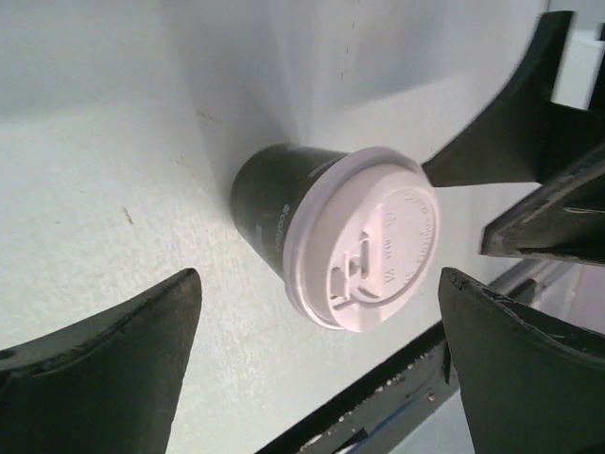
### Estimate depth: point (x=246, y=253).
Close to 26.6 cm.

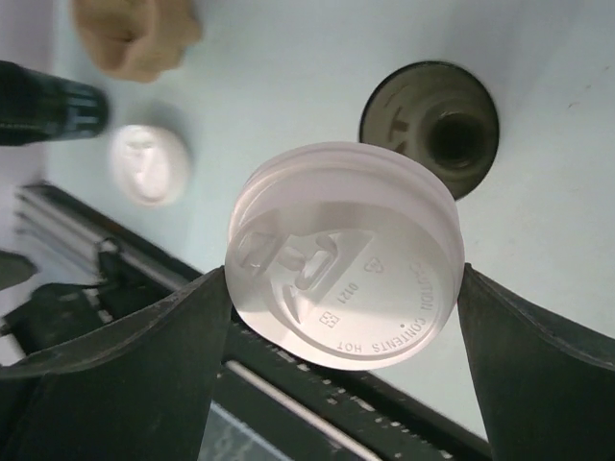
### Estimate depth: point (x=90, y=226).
Close to 61.0 cm.

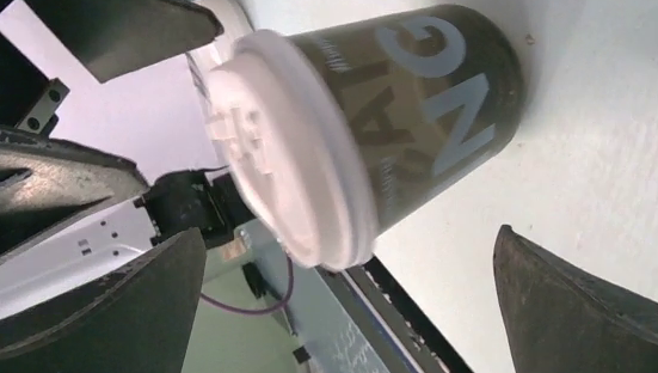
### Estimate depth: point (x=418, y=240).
Close to 34.4 cm.

